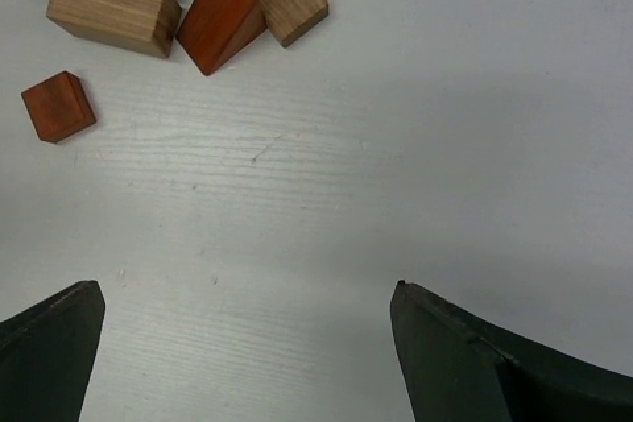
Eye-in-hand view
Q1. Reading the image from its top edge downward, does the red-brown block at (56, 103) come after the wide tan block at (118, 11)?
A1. yes

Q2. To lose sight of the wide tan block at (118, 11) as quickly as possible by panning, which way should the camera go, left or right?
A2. right

